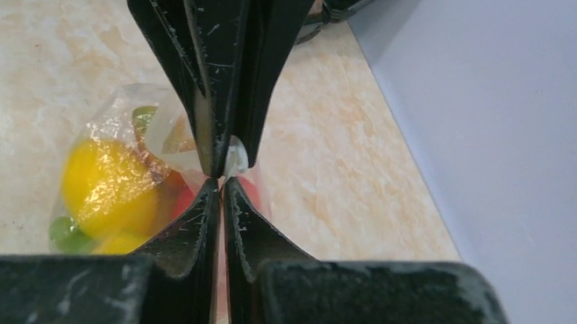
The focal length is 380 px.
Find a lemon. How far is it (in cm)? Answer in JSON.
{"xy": [110, 191], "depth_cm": 24.8}
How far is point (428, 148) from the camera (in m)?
0.639
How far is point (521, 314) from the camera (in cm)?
54.1
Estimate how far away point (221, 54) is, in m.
0.110
